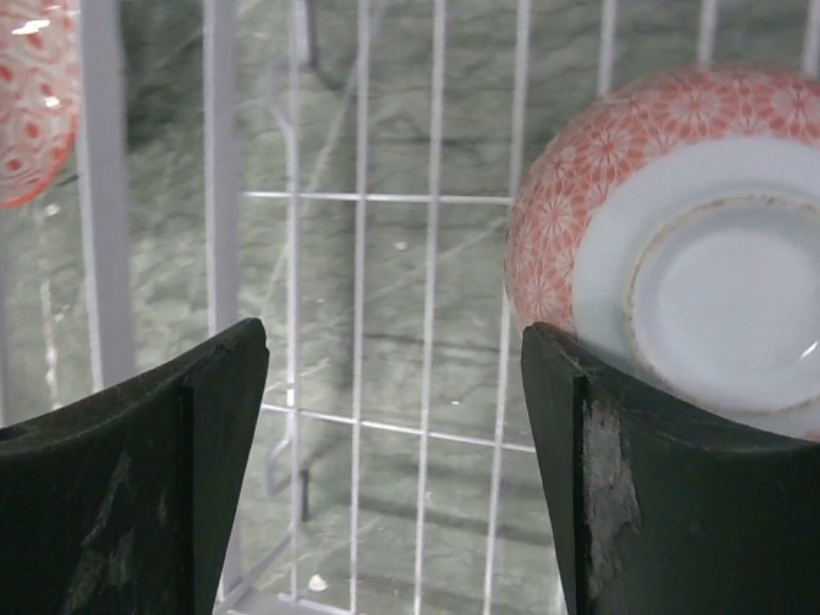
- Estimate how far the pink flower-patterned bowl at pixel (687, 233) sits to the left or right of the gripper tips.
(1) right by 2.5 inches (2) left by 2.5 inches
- 1
